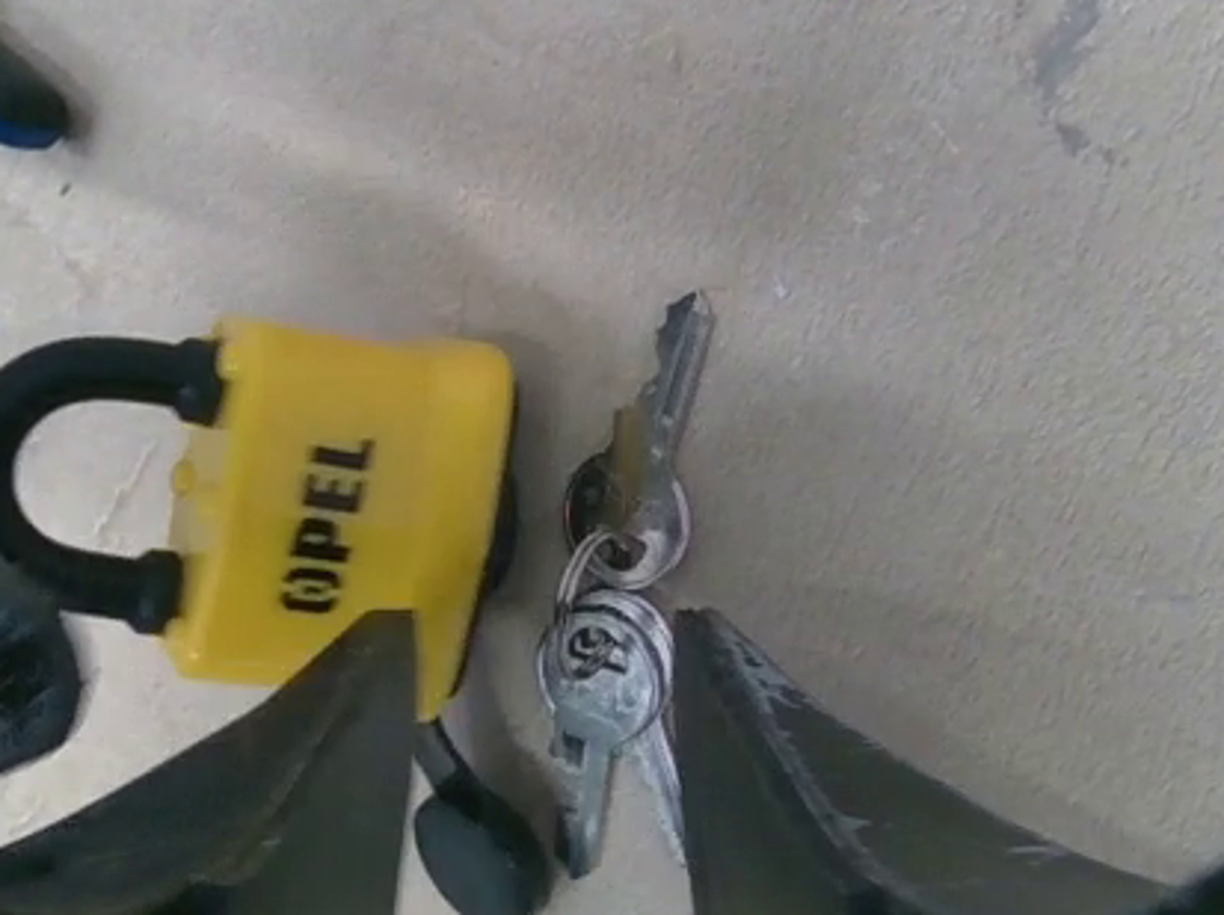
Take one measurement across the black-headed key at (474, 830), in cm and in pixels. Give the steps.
Physical span ≈ 1.6 cm
Edge pixels: (426, 874), (506, 803)
Span in the image = √((506 − 426)² + (874 − 803)²) = 107 px
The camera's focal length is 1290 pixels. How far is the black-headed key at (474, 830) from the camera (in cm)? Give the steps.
Depth = focal length × physical span / span in the image = 1290 × 1.6 / 107 = 19.3 cm
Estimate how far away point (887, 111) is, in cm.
15.3
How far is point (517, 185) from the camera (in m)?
0.177
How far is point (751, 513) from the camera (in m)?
0.166
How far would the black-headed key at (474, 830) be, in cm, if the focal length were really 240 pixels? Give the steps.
Depth = focal length × physical span / span in the image = 240 × 1.6 / 107 = 3.6 cm
